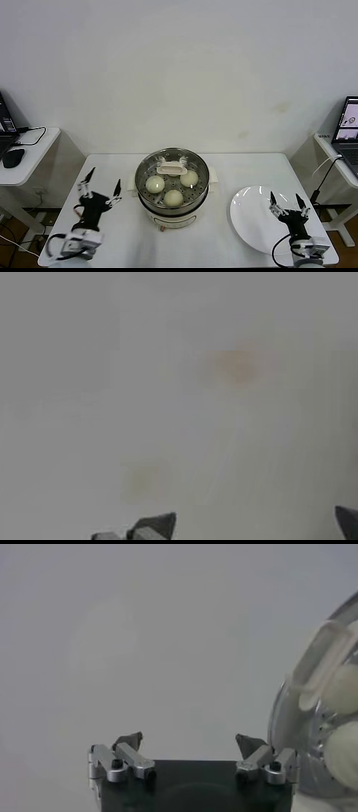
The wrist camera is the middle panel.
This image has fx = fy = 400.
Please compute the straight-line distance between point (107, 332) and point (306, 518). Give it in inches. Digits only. 18
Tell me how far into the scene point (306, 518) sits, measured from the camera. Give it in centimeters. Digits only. 68
